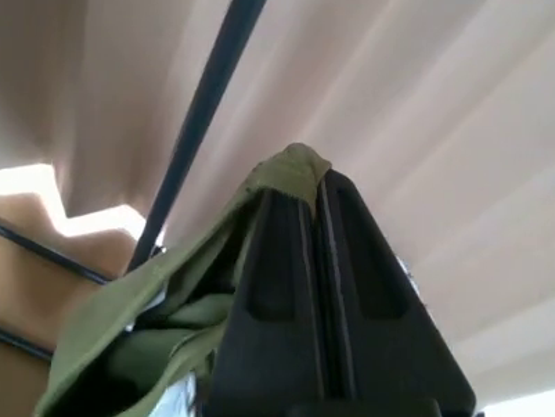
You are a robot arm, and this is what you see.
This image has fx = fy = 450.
Which is closer to where the photo was taken from, the spot at 175,42 or the spot at 368,171? Reply in plain English.
Answer: Should be the spot at 175,42.
Is the spot at 144,135 at a shallower depth than the spot at 89,2?
Answer: Nope.
I want to know how far the spot at 342,53 is from the camera. Reply in plain English.
Answer: Its depth is about 52.2cm.
Which is farther from the spot the photo was taken from, the spot at 33,277 or the spot at 408,61? Reply in plain English.
Answer: The more distant is the spot at 33,277.
What is the Euclidean distance between the spot at 342,53 and the spot at 89,2? Reply in plain English.
Answer: That's roughly 31.6cm.
